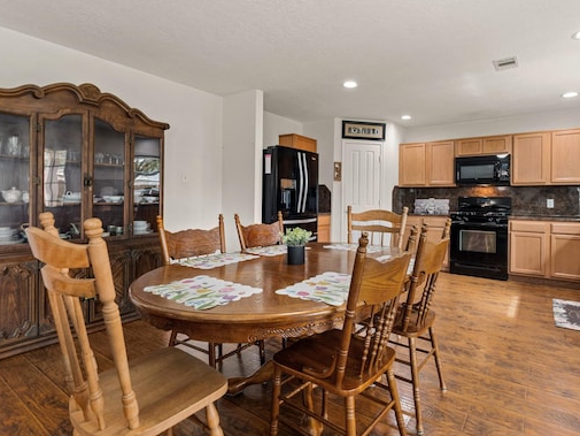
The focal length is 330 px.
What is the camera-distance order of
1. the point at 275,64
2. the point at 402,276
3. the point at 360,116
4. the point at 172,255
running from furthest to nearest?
the point at 360,116, the point at 275,64, the point at 172,255, the point at 402,276

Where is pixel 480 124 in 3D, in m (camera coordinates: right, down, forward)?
(3.07, -1.50, 5.02)

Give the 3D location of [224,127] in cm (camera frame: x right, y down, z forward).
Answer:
(-83, -117, 428)

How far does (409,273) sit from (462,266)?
144 inches

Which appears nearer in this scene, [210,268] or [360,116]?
[210,268]

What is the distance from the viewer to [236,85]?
3.83m

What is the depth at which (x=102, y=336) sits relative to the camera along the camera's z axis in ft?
9.45

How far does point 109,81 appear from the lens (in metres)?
3.30

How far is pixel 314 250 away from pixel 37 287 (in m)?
2.11

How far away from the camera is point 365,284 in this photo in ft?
3.69

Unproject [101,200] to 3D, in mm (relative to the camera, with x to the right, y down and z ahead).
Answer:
(-1694, -160, 3126)

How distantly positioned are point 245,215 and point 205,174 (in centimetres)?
72

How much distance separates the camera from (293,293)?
54.1 inches

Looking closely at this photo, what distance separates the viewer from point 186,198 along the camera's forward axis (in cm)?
401

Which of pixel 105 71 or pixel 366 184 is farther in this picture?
pixel 366 184

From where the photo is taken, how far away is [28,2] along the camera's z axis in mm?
2347

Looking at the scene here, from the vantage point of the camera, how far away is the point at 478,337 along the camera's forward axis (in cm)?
265

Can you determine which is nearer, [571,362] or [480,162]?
[571,362]

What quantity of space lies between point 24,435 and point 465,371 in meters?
2.52

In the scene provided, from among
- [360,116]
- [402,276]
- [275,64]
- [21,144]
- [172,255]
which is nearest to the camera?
[402,276]

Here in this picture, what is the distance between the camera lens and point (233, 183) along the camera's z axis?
4206 millimetres

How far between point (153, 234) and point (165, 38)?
1.77 m

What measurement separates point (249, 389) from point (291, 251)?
91cm
